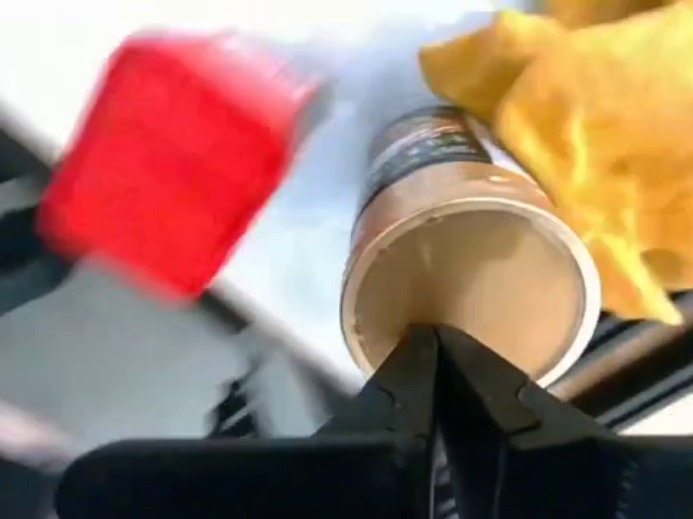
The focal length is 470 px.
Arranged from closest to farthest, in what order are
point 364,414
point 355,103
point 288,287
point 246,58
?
point 364,414
point 246,58
point 355,103
point 288,287

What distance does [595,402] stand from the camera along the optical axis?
23.5 centimetres

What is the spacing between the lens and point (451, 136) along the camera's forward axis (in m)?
0.13

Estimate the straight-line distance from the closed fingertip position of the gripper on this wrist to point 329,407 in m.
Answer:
0.17

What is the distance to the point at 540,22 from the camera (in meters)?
0.13

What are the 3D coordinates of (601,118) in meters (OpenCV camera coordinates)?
(0.071, -0.040, 0.124)

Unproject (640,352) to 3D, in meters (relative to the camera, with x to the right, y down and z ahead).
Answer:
(0.145, 0.046, 0.217)

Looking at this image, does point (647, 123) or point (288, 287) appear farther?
point (288, 287)

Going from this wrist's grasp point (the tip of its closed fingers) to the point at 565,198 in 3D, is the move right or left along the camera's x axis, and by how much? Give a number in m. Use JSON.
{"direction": "right", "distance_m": 0.041}

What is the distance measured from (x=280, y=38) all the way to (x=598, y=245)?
0.444 feet

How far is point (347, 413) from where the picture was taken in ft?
0.21

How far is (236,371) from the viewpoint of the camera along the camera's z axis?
256 mm

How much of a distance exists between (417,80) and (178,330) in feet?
0.55

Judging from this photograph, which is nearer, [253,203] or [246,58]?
[253,203]

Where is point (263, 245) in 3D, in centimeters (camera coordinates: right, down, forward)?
(-3.7, -0.6, 21.9)

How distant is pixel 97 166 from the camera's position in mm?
123

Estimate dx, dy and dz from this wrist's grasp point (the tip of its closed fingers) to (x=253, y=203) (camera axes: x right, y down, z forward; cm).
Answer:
(-4.6, -3.3, 1.7)

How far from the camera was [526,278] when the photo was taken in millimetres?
98

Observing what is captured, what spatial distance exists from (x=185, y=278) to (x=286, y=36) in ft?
0.33

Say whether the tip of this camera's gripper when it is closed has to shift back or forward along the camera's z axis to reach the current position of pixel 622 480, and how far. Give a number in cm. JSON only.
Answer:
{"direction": "back", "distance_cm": 7.4}

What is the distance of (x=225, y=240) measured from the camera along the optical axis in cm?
12.9

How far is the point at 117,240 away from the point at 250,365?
137 millimetres

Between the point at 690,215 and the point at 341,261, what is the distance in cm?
13.9

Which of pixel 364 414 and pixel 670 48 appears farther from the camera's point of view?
pixel 670 48

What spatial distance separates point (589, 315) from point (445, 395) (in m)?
0.04

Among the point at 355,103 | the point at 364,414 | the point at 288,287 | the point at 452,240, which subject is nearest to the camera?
the point at 364,414

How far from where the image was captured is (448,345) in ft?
0.29
